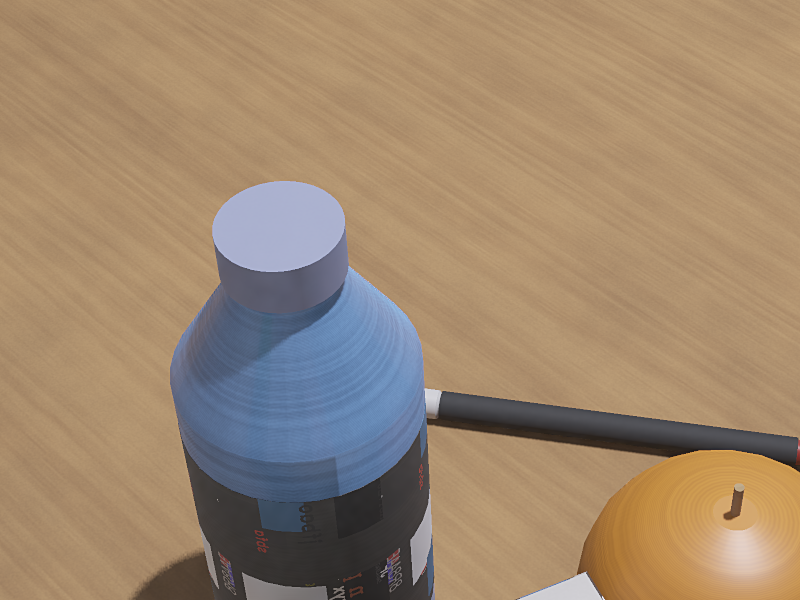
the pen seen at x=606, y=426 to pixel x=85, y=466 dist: 16 cm
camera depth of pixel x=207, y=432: 40 cm
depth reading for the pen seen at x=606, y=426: 52 cm
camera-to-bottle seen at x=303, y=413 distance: 39 cm
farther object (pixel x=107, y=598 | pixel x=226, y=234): pixel x=107, y=598
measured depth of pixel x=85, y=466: 53 cm
